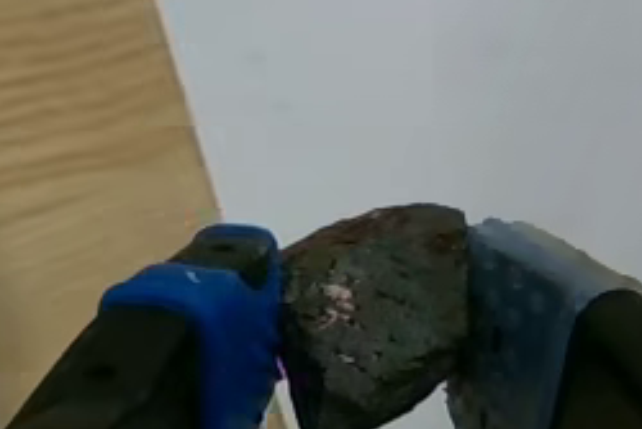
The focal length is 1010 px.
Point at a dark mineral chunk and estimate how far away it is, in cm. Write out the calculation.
Position in the image: (373, 319)
Opposite edges: (373, 211), (373, 427)
Span in the image = 427 - 211 = 216 px
Real span ≈ 2.8 cm
Depth = focal length * real span / span in the image = 1010 * 2.8 / 216 = 13.1 cm
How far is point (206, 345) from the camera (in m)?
0.11
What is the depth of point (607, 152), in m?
0.19
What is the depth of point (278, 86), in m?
0.19
